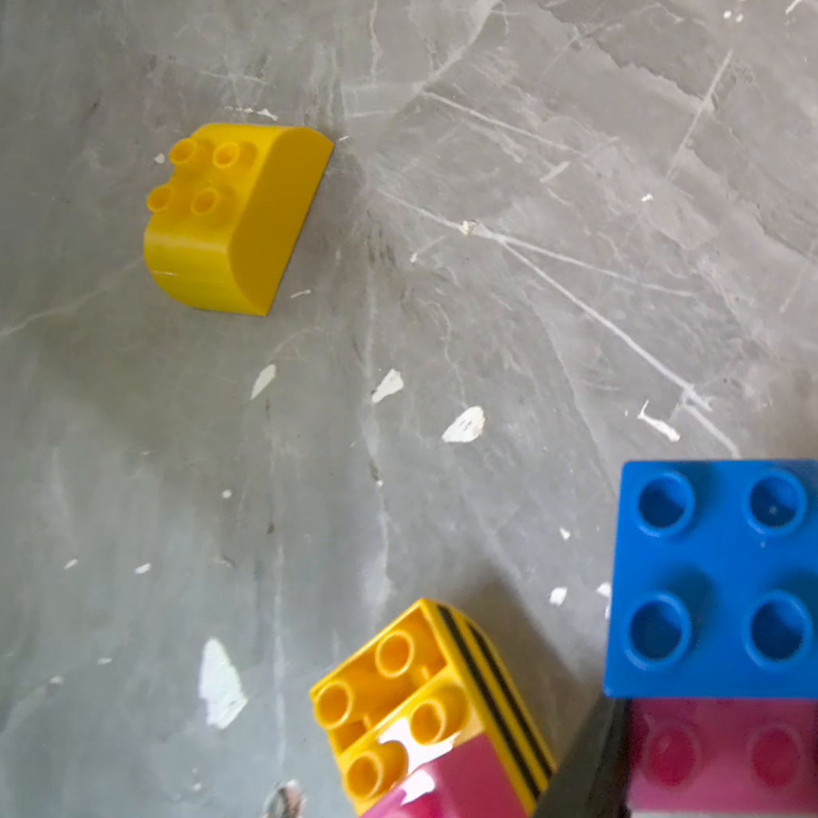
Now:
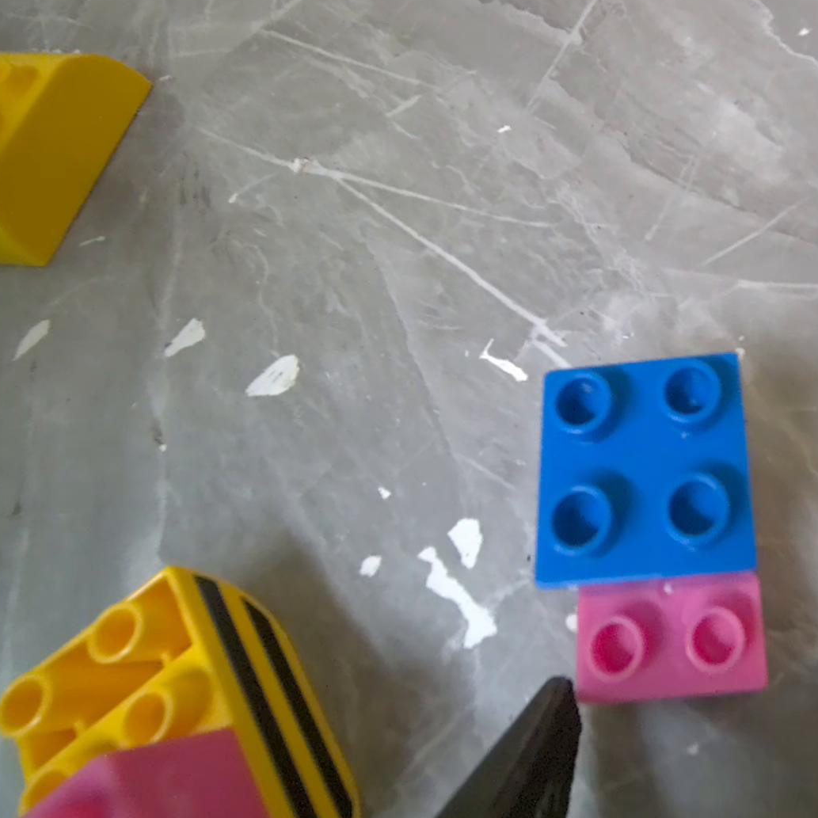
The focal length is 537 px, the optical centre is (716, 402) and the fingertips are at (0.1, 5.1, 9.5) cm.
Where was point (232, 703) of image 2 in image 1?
[481, 713]
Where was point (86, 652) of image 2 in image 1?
[374, 667]
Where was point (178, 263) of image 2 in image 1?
[374, 317]
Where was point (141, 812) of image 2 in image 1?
[458, 805]
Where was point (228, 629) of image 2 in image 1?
[465, 650]
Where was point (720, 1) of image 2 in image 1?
out of view
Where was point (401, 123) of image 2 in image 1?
[554, 189]
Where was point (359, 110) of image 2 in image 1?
[516, 175]
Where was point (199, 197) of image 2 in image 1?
[385, 256]
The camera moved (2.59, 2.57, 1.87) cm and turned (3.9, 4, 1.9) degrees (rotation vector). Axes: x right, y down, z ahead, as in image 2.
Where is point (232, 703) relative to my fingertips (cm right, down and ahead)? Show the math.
In image 1: (481, 713)
Lens distortion: small
With the camera's turn undone = (481, 713) rotated by (-3.9, -4, -1.9) degrees = (435, 785)
Disparity in x = 435 - 232 = 203 px
Pixels from centre = 435 - 716 = -281 px
Depth = (focal length * move right - pixels from centre * move ahead) / disparity = (537 * 2.59 - (-281) * 1.87) / 203 = (1390.83 - (-525.47)) / 203 = 1916.3 / 203 = 9.4 cm
Right of the camera: about -8.5 cm
Down from the camera: about 5.0 cm
Offset = (right, down, depth) - fingertips = (-8.5, 5.0, 9.4) - (0.1, 5.1, 9.5) = (-8.6, -0.1, -0.1) cm
Between the fingers? no
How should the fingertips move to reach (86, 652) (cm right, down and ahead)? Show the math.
In image 1: (374, 667)
Lens distortion: small
With the camera's turn undone = (374, 667) rotated by (-3.9, -4, -1.9) degrees = (314, 742)
Disparity in x = 314 - 86 = 228 px
Pixels from centre = 314 - 716 = -402 px
Depth = (focal length * move right - pixels from centre * move ahead) / disparity = (537 * 2.59 - (-402) * 1.87) / 228 = (1390.83 - (-751.74)) / 228 = 2142.57 / 228 = 9.4 cm
Right of the camera: about -11.1 cm
Down from the camera: about 4.1 cm
Offset = (right, down, depth) - fingertips = (-11.1, 4.1, 9.4) - (0.1, 5.1, 9.5) = (-11.2, -1.0, -0.1) cm
Between the fingers? no
